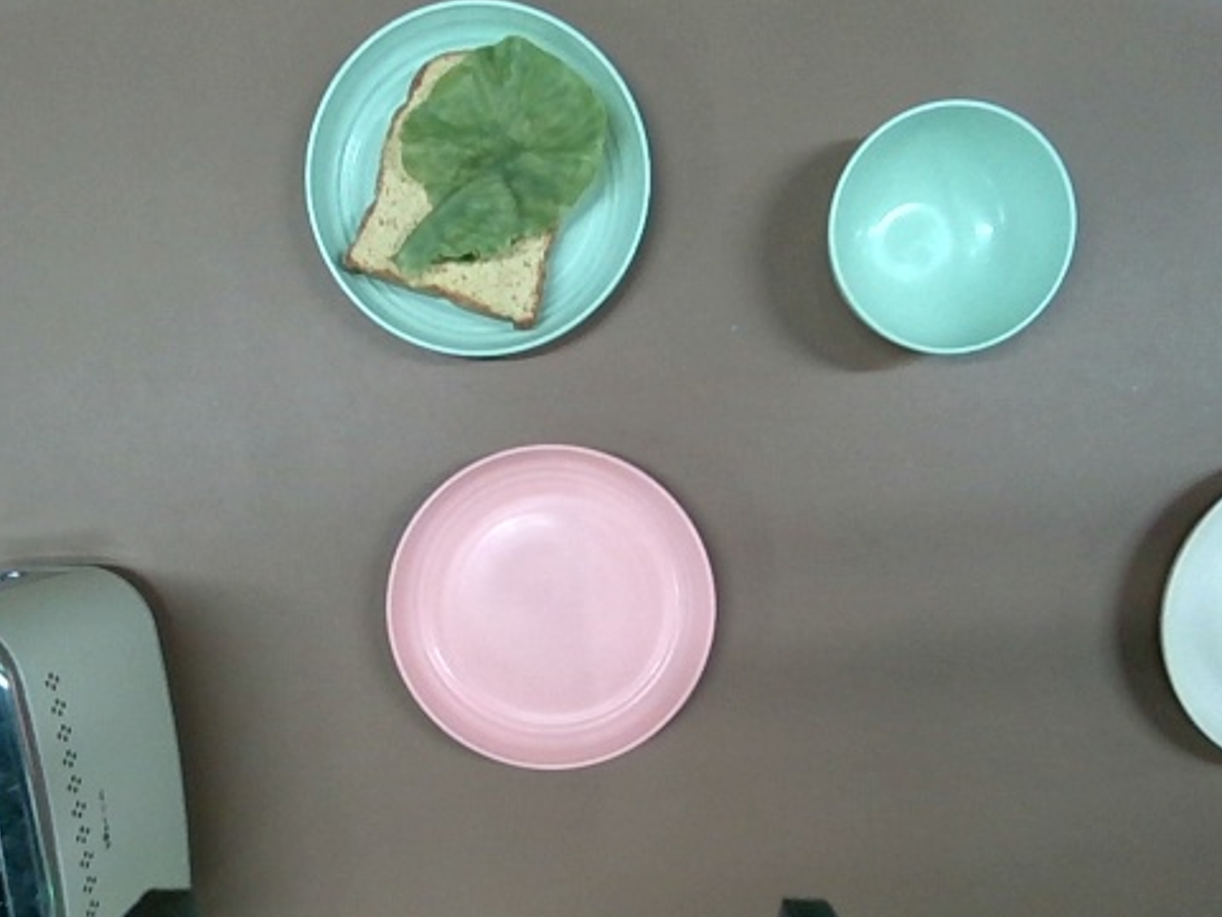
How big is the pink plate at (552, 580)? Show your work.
Physical size ≈ 20.1 cm
Opposite edges: (437, 493), (667, 723)
Size in the image = √((667 - 437)² + (723 - 493)²) = 325 px
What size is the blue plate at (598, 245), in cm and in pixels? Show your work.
Physical size ≈ 20.1 cm
Opposite edges: (355, 301), (602, 53)
Size in the image = √((602 - 355)² + (301 - 53)²) = 350 px
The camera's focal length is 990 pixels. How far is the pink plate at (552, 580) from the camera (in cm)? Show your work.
Depth = focal length · physical size / size in the image = 990 · 20.1 / 325 = 61.2 cm
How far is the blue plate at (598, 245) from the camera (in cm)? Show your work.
Depth = focal length · physical size / size in the image = 990 · 20.1 / 350 = 56.9 cm
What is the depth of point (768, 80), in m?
0.58
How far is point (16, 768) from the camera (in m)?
0.46
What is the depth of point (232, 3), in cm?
57.8
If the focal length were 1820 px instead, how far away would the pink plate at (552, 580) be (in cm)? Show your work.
Depth = focal length · physical size / size in the image = 1820 · 20.1 / 325 = 112.6 cm
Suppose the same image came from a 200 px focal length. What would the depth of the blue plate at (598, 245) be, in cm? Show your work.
Depth = focal length · physical size / size in the image = 200 · 20.1 / 350 = 11.5 cm
